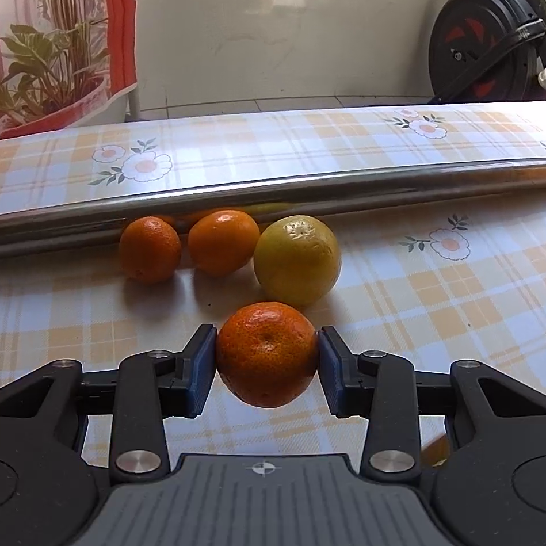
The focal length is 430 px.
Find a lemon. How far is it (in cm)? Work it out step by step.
Position in the image: (296, 255)
Endpoints: (277, 221), (317, 300)
Span in the image = √((317 - 277)² + (300 - 221)²) = 89 px
Physical span ≈ 4.5 cm
Distance from the camera = focal length · physical span / span in the image = 430 · 4.5 / 89 = 21.7 cm
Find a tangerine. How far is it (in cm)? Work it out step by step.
Position in the image: (149, 242)
Endpoints: (150, 216), (150, 284)
Span in the image = 284 - 216 = 68 px
Physical span ≈ 3.7 cm
Distance from the camera = focal length · physical span / span in the image = 430 · 3.7 / 68 = 23.4 cm
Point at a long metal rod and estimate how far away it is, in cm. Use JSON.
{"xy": [76, 224], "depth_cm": 23.9}
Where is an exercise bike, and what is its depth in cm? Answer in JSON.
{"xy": [495, 39], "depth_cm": 101.9}
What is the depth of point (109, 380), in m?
0.093
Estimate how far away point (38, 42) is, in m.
0.742
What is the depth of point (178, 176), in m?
0.314
